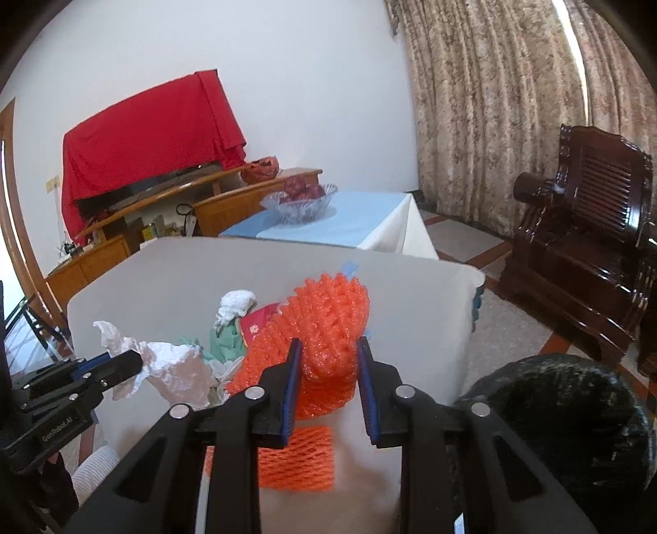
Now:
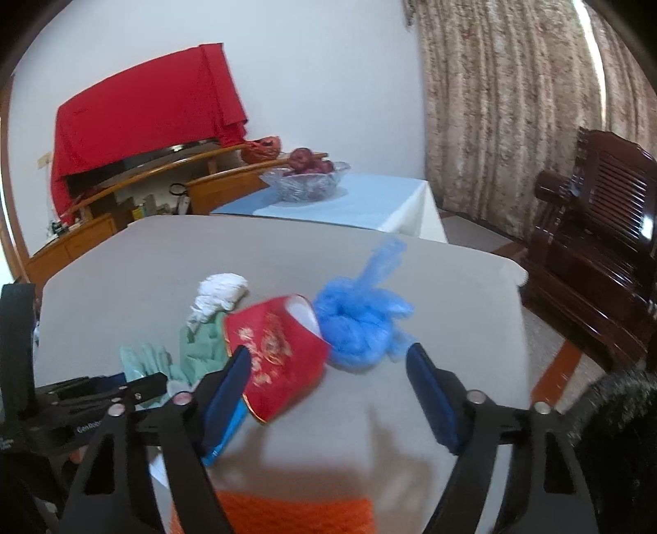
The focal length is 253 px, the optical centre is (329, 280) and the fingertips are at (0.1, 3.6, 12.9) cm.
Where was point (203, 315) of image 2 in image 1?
[225, 320]
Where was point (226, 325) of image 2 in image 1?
[241, 325]
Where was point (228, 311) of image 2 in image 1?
[243, 316]
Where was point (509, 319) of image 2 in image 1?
[454, 321]
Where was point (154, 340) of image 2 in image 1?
[188, 335]
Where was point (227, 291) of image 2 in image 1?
[241, 302]
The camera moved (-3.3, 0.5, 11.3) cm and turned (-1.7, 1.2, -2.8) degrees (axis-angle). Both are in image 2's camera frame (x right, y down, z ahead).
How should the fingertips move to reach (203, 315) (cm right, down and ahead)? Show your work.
Same point in image 1: (225, 320)
Lens distortion: too large to triangulate
Depth ≈ 25.3 cm
Right of the camera ≈ -13.9 cm
Down from the camera ≈ 3.8 cm
Offset = (right, down, depth) - fingertips = (-13.9, 3.8, 25.3) - (0.1, 3.6, 12.9) = (-14.0, 0.2, 12.4) cm
If I closed now, would that point be between the fingertips? no
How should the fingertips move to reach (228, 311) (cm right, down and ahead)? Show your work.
Same point in image 1: (243, 316)
Lens distortion: small
Without the rotation = (243, 316) rotated by (1.7, -1.2, 2.8) degrees = (236, 304)
Shift in x = 236 - 228 = 8 px, too small to triangulate
Depth ≈ 27.3 cm
Right of the camera ≈ -11.5 cm
Down from the camera ≈ 3.5 cm
Offset = (right, down, depth) - fingertips = (-11.5, 3.5, 27.3) - (0.1, 3.6, 12.9) = (-11.6, -0.1, 14.4) cm
If I closed now, would that point be between the fingertips? no
